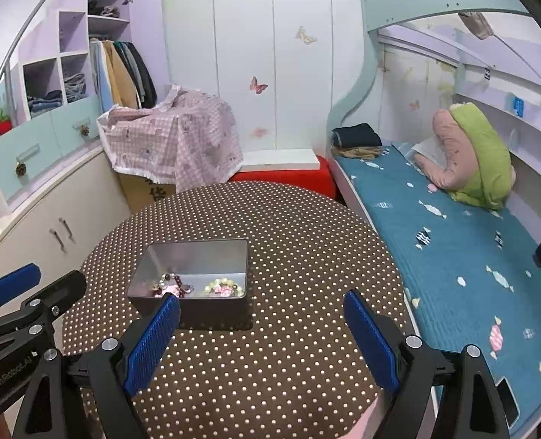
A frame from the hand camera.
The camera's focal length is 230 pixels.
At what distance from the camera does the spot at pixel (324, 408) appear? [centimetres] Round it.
18 centimetres.
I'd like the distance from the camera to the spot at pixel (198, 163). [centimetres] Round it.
107 centimetres.
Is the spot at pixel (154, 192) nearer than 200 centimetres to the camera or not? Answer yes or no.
Yes.
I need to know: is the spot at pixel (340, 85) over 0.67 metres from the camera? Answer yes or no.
Yes.
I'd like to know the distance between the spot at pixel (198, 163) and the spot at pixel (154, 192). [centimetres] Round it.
29 centimetres.
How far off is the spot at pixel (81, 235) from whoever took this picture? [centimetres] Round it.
79 centimetres.
